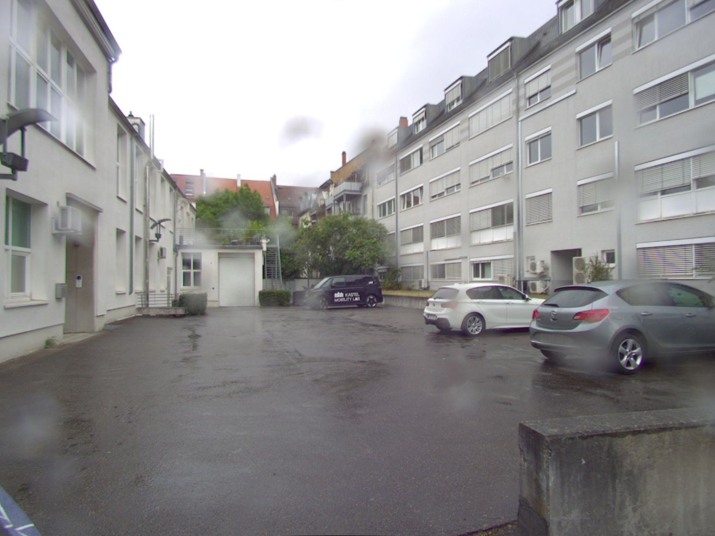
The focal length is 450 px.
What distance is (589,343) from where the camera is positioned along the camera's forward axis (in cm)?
719

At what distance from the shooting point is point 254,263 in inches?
1192

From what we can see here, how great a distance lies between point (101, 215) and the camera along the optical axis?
13.2 m

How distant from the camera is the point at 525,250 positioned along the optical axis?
24171mm

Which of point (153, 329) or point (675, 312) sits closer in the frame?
point (675, 312)

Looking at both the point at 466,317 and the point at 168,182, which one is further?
the point at 168,182

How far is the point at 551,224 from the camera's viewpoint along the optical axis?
73.6 ft

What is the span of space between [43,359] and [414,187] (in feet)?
102

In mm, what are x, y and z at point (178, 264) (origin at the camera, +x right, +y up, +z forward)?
(-11827, 227, 29019)

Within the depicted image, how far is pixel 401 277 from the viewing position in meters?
38.8

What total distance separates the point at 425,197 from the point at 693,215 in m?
20.0

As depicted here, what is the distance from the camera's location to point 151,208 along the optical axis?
23.2 metres

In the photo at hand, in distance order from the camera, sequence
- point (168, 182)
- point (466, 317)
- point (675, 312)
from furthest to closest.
point (168, 182), point (466, 317), point (675, 312)

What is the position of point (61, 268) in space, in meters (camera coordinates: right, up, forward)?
(-6.98, -0.02, 10.29)

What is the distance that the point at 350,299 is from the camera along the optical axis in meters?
25.6

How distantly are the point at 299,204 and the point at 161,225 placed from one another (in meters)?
50.9

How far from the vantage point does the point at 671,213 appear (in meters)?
17.1

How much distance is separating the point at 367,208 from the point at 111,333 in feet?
115

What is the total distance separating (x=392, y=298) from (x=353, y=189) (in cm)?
2209

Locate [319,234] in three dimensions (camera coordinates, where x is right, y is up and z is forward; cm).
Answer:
(-321, 273, 3738)

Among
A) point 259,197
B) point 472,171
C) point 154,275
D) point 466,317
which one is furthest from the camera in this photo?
point 259,197

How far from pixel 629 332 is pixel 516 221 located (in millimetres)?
18528

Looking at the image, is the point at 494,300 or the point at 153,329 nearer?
the point at 494,300
